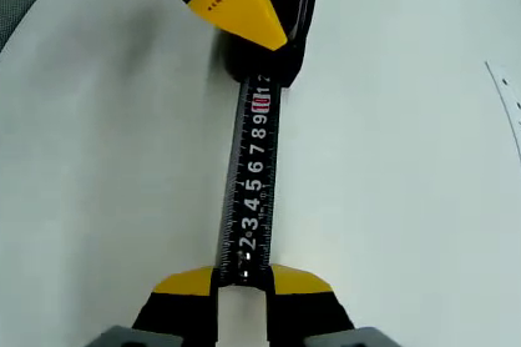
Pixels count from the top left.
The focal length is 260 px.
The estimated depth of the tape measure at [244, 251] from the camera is 4 inches.
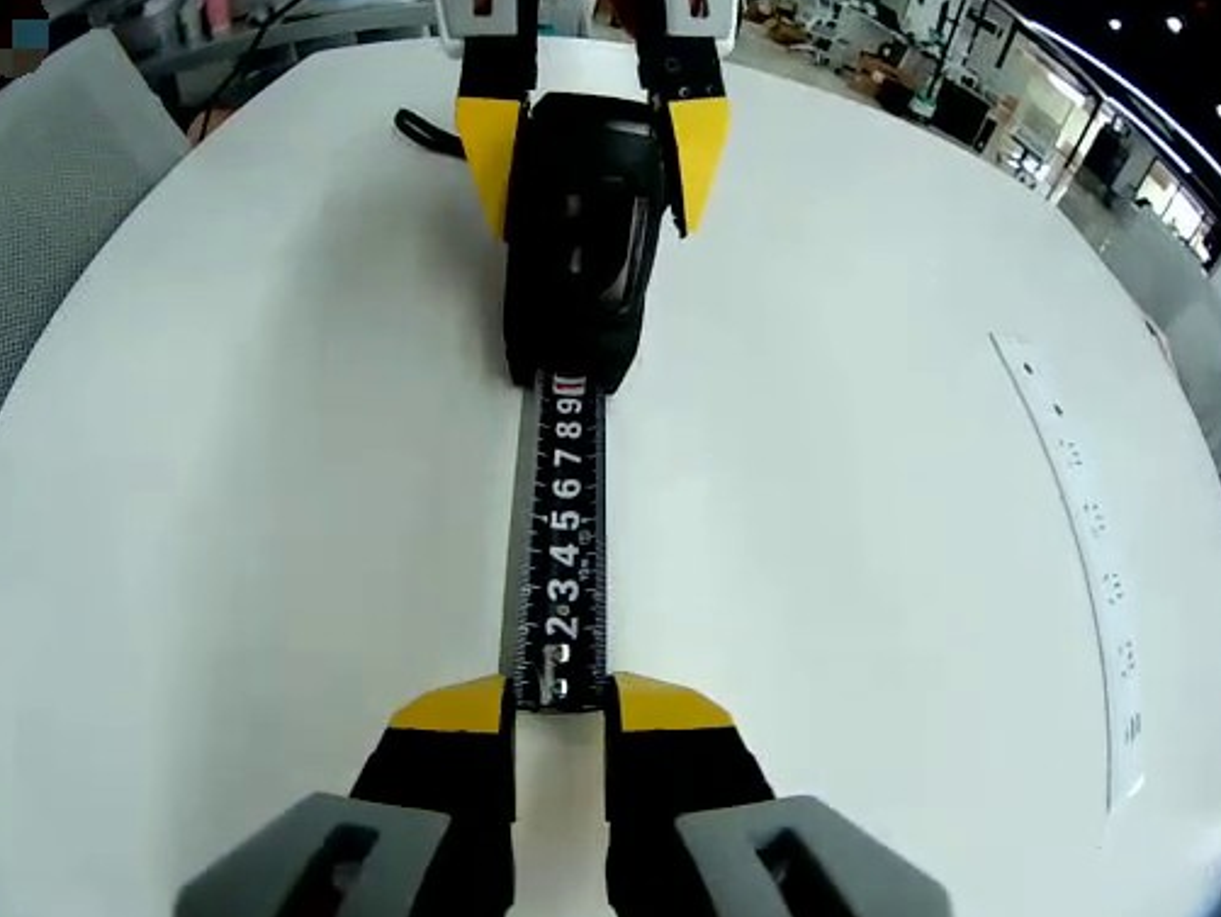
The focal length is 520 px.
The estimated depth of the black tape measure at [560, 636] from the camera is 5 inches.
